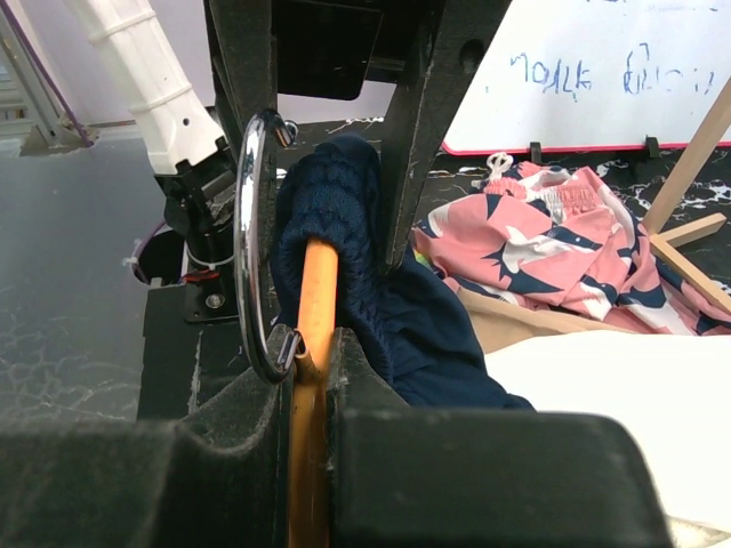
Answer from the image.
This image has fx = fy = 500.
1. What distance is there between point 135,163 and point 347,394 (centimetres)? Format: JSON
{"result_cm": 71.7}
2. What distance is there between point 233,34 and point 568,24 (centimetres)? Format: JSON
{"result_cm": 65.0}
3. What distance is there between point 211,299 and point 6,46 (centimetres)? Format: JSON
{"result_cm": 44.3}
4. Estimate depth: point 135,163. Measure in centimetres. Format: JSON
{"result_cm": 69.9}
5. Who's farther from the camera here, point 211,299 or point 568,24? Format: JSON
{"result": "point 568,24"}
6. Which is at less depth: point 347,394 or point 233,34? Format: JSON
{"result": "point 347,394"}
